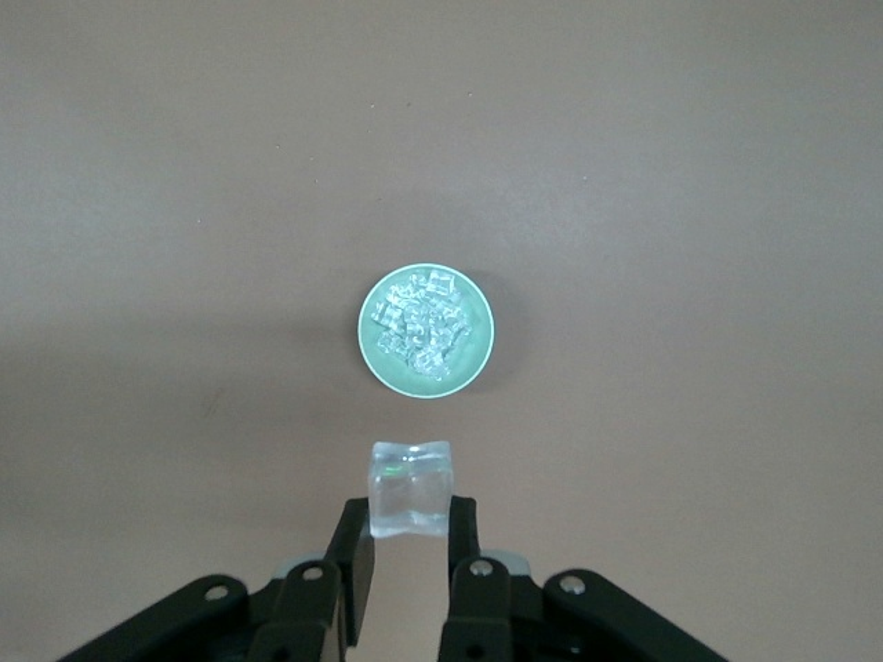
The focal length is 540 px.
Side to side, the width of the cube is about 2.7 centimeters.
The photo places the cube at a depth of 17.0 centimeters.
